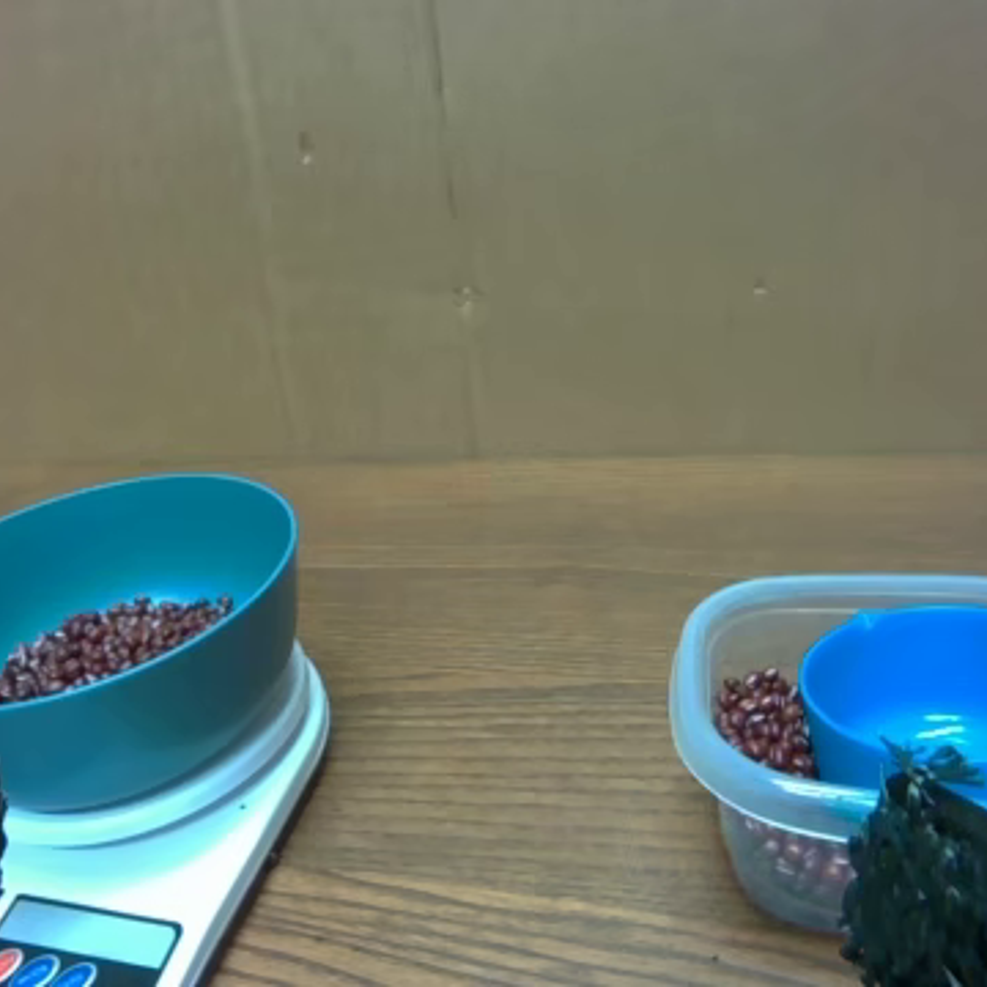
Measured only along the gripper's pointing direction, how far away from the fingertips is the scale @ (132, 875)? In cm, please. Round it. Answer in JSON.
=> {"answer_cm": 15}
Measured only along the gripper's pointing direction, how far away from the fingertips is the blue scoop @ (985, 681)? In cm, please. Round it. Answer in JSON.
=> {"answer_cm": 18}
Measured only along the gripper's pointing direction, how far away from the fingertips is the bowl @ (182, 538)? In cm, please. Round it. Answer in JSON.
=> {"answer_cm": 30}
Left or right: where is the blue scoop @ (985, 681) relative to the jaws? Answer in JSON.
=> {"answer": "right"}
